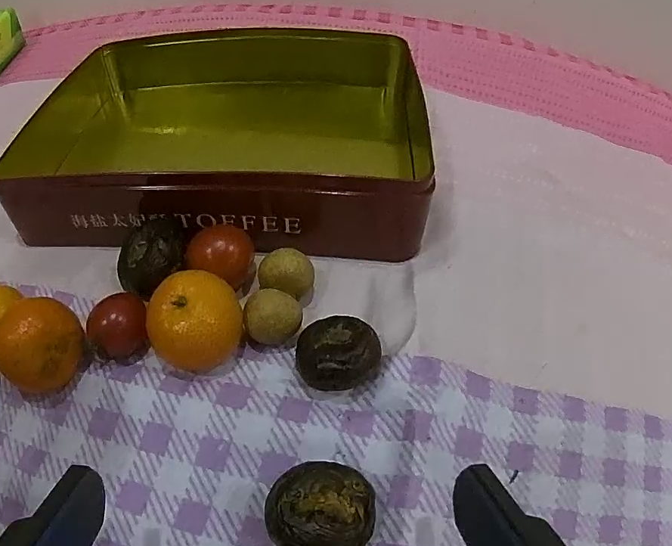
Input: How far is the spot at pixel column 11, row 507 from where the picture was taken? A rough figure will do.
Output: 14 cm
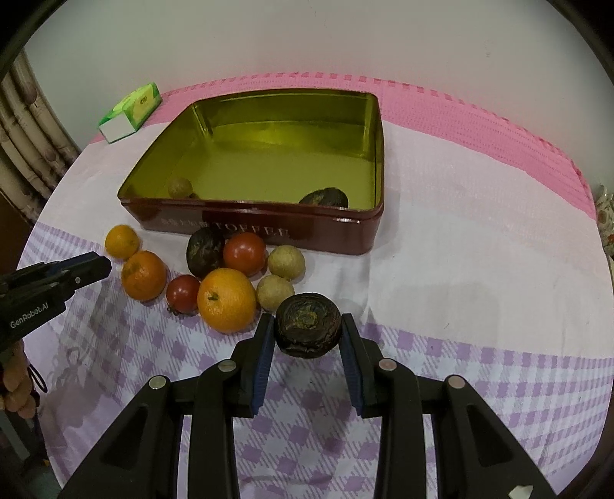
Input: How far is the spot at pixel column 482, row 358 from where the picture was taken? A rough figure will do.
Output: 13 cm
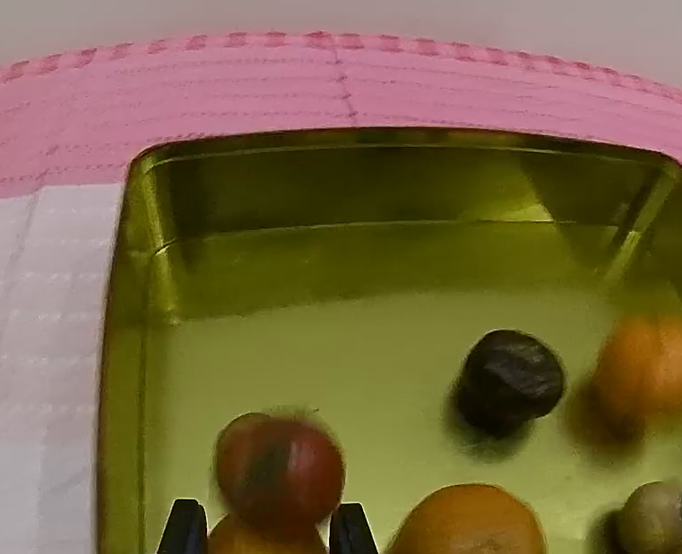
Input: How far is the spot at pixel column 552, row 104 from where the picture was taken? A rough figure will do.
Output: 33 cm
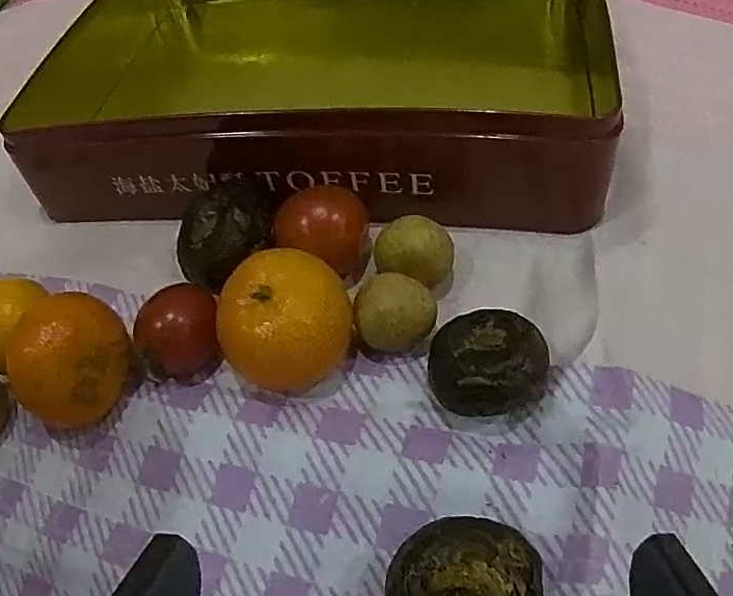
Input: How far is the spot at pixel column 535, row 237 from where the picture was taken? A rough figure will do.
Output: 22 cm
